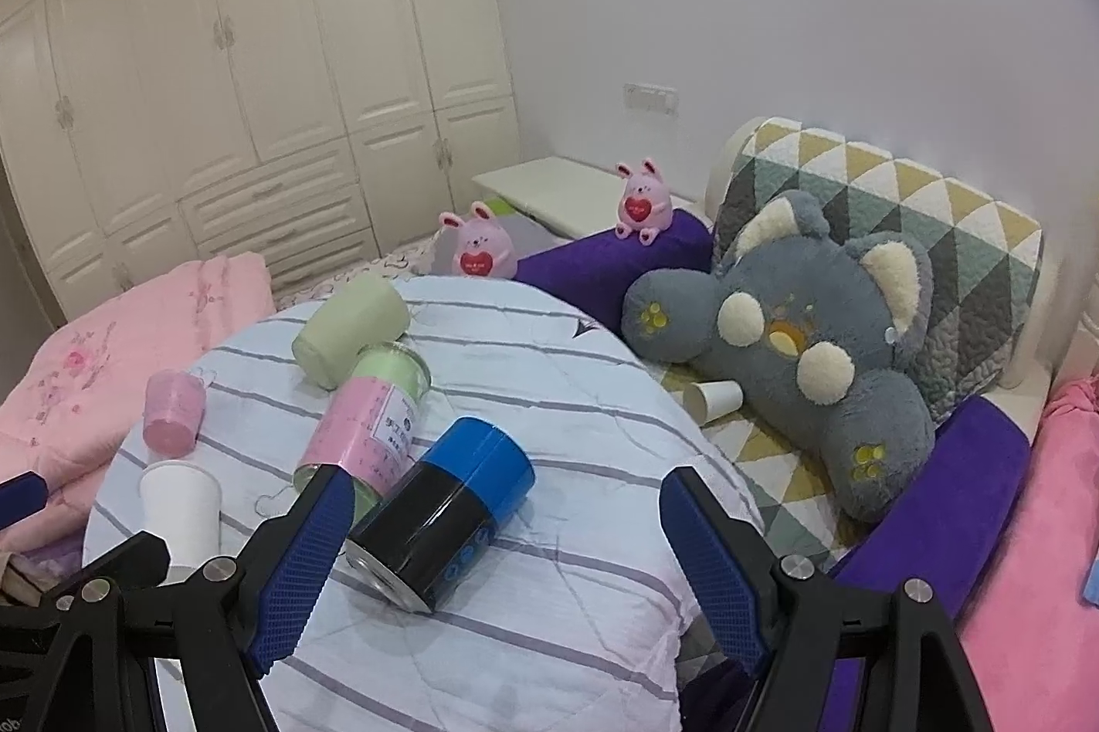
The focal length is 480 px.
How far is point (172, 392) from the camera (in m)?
0.38
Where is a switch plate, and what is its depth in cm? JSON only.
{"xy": [639, 96], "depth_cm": 129.2}
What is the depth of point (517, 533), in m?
0.28
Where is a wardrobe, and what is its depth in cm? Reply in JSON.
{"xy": [244, 45], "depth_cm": 139.2}
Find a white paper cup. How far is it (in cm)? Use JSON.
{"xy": [180, 494], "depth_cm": 26.4}
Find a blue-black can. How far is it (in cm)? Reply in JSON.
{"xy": [459, 494], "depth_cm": 24.7}
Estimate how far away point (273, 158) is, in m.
1.70
